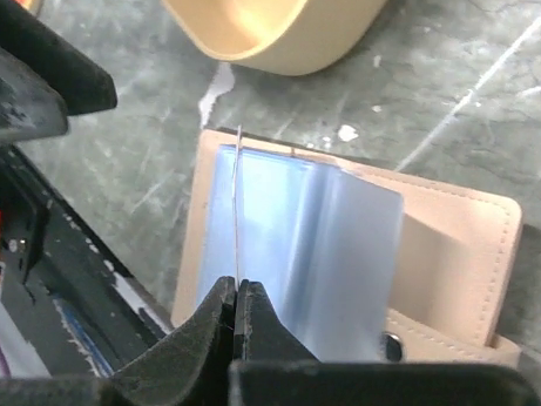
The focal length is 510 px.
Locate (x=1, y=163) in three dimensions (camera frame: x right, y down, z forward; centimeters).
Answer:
(-22.3, -3.2, 41.8)

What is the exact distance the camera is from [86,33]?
0.346m

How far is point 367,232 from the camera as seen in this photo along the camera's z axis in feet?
0.475

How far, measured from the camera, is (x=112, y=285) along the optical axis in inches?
12.61

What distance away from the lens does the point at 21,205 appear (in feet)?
1.282

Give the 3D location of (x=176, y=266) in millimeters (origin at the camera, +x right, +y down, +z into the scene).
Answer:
(-52, 35, 277)

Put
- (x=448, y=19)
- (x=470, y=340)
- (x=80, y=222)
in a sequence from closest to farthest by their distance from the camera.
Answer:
(x=470, y=340), (x=448, y=19), (x=80, y=222)

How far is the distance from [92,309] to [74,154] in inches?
4.29

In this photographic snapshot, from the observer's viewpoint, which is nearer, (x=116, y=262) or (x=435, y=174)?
(x=435, y=174)

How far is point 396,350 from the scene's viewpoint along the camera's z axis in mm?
150

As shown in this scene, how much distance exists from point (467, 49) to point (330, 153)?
63 millimetres

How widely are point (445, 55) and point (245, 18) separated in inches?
3.84

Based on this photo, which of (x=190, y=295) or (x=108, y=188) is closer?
(x=190, y=295)

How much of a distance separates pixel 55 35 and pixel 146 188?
4.80 inches

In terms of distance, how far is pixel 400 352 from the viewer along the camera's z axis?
15.1 centimetres

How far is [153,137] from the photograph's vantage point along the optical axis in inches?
11.55

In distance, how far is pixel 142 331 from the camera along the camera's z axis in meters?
0.298

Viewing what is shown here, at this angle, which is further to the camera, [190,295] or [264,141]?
[190,295]

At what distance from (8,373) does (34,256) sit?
0.108m

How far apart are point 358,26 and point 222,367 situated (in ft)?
0.467

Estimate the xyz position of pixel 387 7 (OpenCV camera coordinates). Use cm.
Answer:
(4.3, -7.2, 19.2)

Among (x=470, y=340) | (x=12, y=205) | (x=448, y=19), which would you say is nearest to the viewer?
(x=470, y=340)

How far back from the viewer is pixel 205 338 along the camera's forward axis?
94 millimetres
